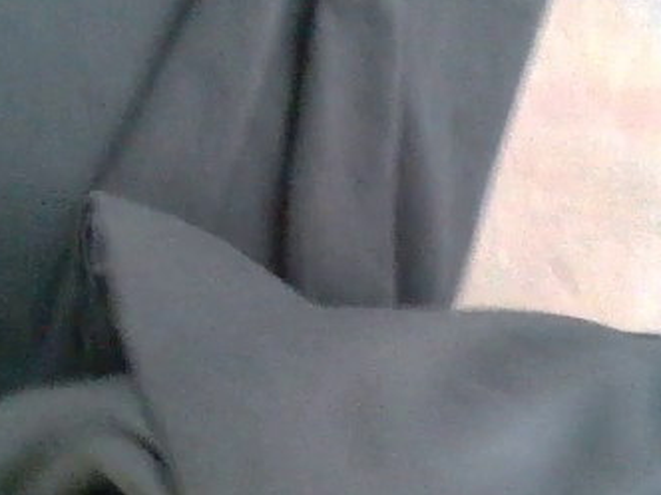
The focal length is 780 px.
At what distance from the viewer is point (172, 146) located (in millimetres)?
227

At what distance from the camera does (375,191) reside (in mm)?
286

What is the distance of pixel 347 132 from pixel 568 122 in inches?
5.79

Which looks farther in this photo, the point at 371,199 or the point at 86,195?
the point at 371,199

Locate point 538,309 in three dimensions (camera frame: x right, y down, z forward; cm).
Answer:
(10.0, 3.0, 38.1)

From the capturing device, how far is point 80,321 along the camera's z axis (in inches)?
8.30

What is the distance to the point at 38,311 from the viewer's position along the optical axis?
8.10 inches

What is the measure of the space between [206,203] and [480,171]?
0.454ft

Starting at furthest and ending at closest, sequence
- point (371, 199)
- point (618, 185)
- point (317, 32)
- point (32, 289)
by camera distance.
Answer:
point (618, 185) → point (371, 199) → point (317, 32) → point (32, 289)

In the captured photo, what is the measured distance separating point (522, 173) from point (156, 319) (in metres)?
0.220

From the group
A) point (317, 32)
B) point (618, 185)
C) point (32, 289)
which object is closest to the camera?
point (32, 289)

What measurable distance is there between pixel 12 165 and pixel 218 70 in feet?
0.225

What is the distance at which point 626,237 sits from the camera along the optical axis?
1.422 ft

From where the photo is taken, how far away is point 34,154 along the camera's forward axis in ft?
0.653

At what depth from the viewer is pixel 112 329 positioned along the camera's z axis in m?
0.200

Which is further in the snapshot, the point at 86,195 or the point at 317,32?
the point at 317,32

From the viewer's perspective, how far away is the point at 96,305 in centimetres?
20.5

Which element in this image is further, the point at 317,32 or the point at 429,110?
the point at 429,110

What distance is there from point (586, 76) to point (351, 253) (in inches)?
6.71

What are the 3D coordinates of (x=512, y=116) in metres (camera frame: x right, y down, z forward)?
(0.078, -0.057, 0.341)

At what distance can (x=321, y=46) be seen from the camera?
0.260 meters

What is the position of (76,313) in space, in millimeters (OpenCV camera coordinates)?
(-70, 18, 211)

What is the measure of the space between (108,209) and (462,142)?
0.166m
